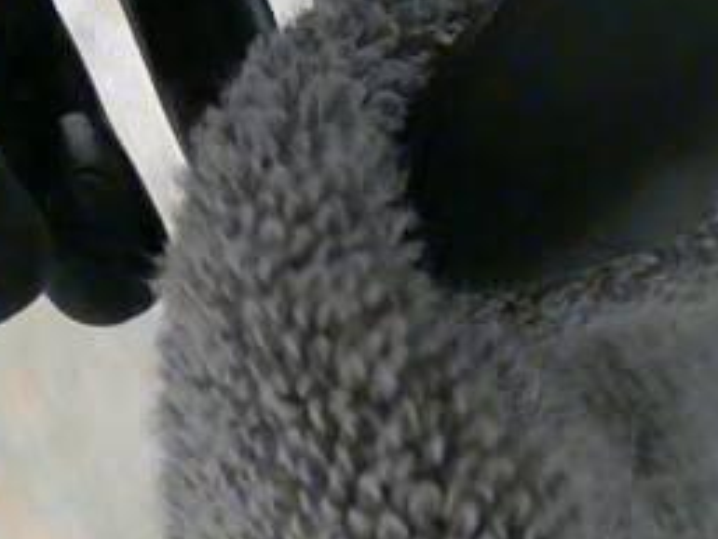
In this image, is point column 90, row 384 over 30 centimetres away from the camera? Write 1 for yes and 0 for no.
1

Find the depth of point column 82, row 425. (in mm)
590

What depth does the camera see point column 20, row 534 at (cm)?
56.9

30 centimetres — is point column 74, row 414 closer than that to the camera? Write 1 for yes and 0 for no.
0

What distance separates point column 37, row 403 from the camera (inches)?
23.3

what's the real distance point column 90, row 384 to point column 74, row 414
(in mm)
19

